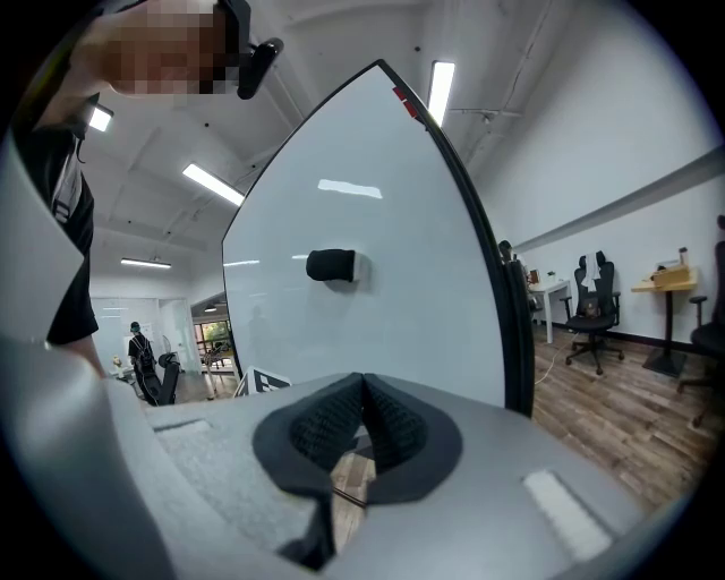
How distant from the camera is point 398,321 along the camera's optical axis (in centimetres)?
26.7

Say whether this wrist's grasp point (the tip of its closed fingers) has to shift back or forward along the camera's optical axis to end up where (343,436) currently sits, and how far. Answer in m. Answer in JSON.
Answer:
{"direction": "back", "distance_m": 0.028}

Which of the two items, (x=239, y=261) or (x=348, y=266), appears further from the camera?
(x=239, y=261)

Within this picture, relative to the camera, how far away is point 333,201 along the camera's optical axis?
1.078 ft

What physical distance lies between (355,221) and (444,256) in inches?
6.72

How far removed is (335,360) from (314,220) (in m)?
0.315

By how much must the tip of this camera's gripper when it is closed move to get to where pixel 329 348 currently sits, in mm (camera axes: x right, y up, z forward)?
(-69, -77, 252)

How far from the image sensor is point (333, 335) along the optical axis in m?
0.349

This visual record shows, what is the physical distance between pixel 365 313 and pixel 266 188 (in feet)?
1.842

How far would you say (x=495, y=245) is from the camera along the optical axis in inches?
7.11

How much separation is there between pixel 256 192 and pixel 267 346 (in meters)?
0.593

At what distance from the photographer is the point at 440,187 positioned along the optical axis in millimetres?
215

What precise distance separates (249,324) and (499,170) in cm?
397.0

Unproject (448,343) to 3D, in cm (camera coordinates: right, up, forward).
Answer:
(12.1, -7.8, 22.4)

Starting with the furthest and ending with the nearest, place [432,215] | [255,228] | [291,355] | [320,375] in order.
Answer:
1. [255,228]
2. [291,355]
3. [320,375]
4. [432,215]

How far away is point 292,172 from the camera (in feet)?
1.349

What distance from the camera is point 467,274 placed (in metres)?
0.207

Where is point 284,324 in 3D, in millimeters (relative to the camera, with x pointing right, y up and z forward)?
(-226, -102, 460)

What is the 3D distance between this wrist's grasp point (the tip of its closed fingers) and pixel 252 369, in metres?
0.145

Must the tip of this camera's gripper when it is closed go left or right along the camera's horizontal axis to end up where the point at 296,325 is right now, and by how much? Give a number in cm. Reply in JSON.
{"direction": "left", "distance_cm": 17.0}

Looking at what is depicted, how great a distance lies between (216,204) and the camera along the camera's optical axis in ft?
8.178

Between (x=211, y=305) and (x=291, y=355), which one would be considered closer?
(x=291, y=355)

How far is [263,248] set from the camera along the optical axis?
517mm

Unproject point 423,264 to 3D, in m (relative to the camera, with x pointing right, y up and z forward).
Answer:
(0.086, 0.036, 0.240)

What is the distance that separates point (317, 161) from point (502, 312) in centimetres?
47.6

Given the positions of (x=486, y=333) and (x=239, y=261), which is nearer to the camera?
(x=486, y=333)

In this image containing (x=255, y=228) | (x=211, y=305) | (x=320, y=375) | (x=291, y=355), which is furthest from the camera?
(x=211, y=305)
